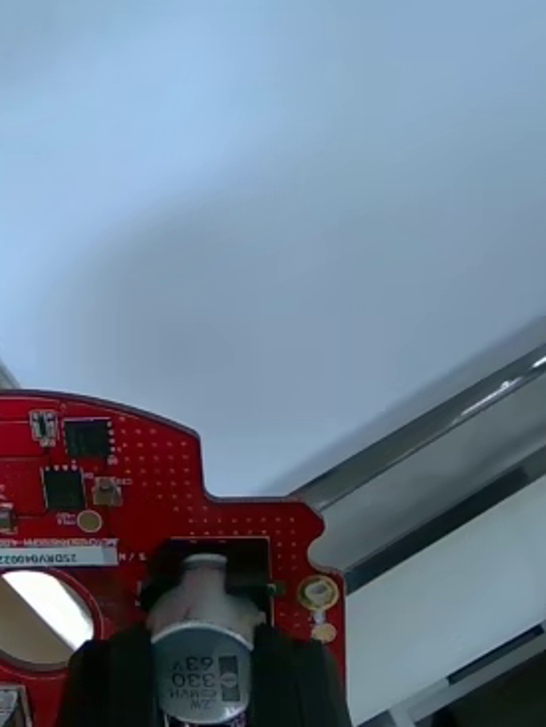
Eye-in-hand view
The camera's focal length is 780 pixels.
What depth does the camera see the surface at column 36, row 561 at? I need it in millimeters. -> 123 millimetres
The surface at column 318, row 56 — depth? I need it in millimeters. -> 209 millimetres
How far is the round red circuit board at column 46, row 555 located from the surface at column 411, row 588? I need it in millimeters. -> 221 millimetres
